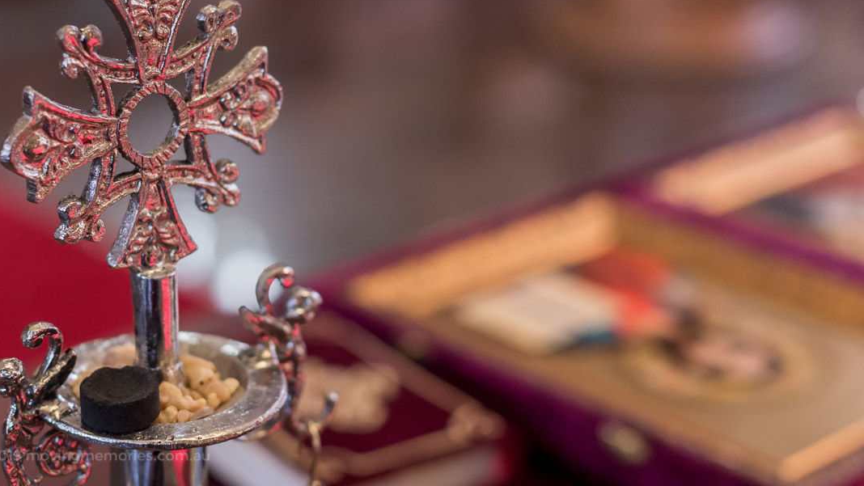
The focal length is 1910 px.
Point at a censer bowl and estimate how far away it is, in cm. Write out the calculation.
Position in the image: (195, 432)
Edges: (44, 414), (286, 385)
Span in the image = sqrt((286 - 44)^2 + (414 - 385)^2) = 244 px
True span: about 10.5 cm
Distance = focal length * true span / span in the image = 1910 * 10.5 / 244 = 82.2 cm
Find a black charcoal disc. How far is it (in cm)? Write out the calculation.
Position in the image: (120, 399)
Edges: (82, 407), (158, 392)
Span in the image = sqrt((158 - 82)^2 + (407 - 392)^2) = 77 px
True span: about 3.2 cm
Distance = focal length * true span / span in the image = 1910 * 3.2 / 77 = 79.4 cm
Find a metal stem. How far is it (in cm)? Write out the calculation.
Position in the image: (157, 320)
Edges: (150, 271), (164, 378)
Span in the image = sqrt((164 - 150)^2 + (378 - 271)^2) = 108 px
True span: about 4.7 cm
Distance = focal length * true span / span in the image = 1910 * 4.7 / 108 = 83.1 cm
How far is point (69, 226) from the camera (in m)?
0.784
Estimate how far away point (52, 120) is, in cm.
77.7
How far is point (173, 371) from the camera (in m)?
0.835
